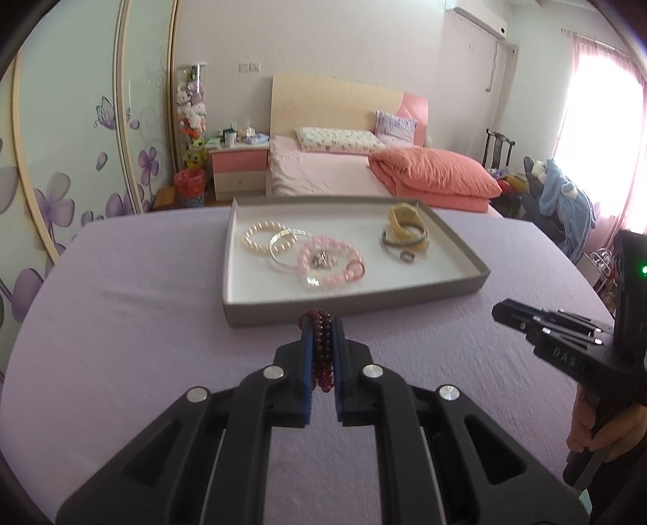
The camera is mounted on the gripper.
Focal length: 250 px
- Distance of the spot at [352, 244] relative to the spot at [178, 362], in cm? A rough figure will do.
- About 27 centimetres apart.
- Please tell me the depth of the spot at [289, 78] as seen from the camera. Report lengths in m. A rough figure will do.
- 1.61 metres.
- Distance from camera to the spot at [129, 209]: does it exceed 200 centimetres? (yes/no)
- No
